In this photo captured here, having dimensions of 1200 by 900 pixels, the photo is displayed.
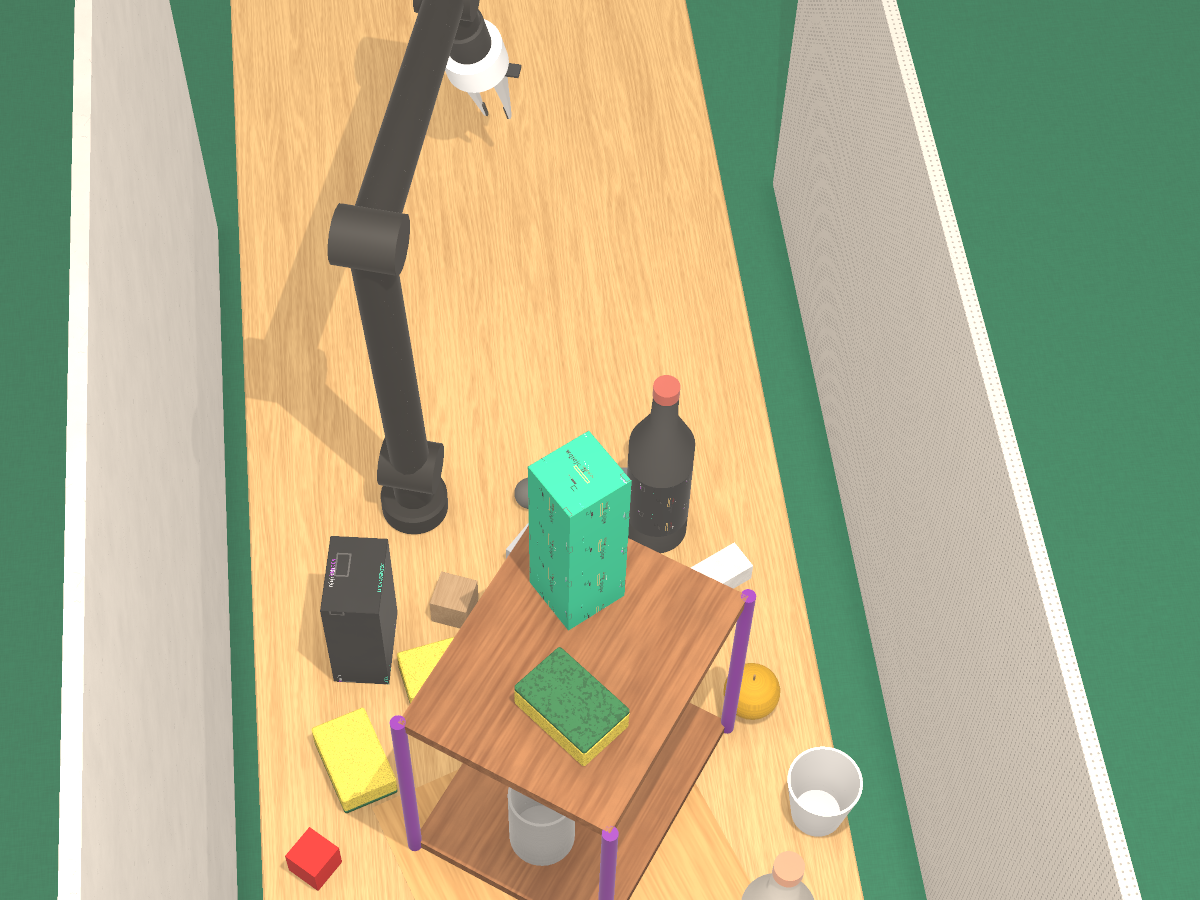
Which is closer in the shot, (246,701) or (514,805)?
(514,805)

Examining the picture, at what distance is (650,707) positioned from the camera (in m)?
2.063

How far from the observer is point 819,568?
3425mm

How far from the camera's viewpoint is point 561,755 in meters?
2.033

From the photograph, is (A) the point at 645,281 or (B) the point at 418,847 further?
(A) the point at 645,281

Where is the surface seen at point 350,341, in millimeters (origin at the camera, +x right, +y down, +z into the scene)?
(-320, -139, 2681)

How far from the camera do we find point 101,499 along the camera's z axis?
7.114 ft

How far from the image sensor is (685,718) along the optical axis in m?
2.383

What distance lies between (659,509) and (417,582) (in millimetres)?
306

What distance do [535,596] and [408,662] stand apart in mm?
324

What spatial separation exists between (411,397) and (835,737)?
1.242 m

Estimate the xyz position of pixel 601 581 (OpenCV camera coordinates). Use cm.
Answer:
(0.1, 13.0, 206.8)

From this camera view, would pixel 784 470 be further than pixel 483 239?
Yes

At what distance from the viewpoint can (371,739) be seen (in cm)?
234.1

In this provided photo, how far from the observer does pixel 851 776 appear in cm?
229.5

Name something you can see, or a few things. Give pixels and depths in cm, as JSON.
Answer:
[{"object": "sponge", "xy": [354, 760], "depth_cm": 232.7}, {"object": "cup", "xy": [823, 789], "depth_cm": 235.0}]

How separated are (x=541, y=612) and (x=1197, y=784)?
1526 mm

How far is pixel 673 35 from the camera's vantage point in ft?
9.784
